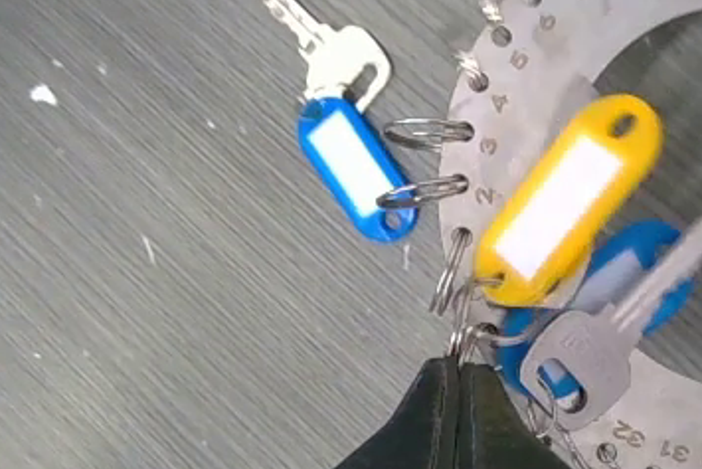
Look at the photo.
How wide should I open the fingers to get around the yellow tag at (x=570, y=198)?
1) 0.019m
2) 0.129m
3) 0.036m
4) 0.068m
Answer: 1
From the camera, how far is the yellow tag at (x=570, y=198)?
1) 0.294m
2) 0.146m
Answer: 2
What is the longest measurement of the yellow tag at (x=570, y=198)?
1) 0.048m
2) 0.087m
Answer: 1
Q: distance between the blue tag at (x=639, y=254) and the silver key at (x=608, y=337)?
Answer: 0.020m
